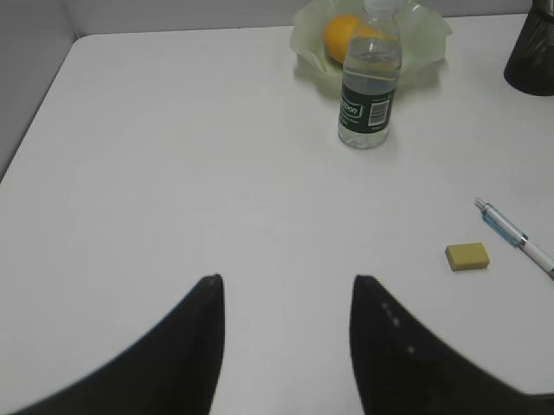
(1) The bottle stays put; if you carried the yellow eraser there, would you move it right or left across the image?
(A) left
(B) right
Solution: A
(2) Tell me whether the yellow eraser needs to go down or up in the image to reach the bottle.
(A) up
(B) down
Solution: A
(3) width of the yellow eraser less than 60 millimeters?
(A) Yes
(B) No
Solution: A
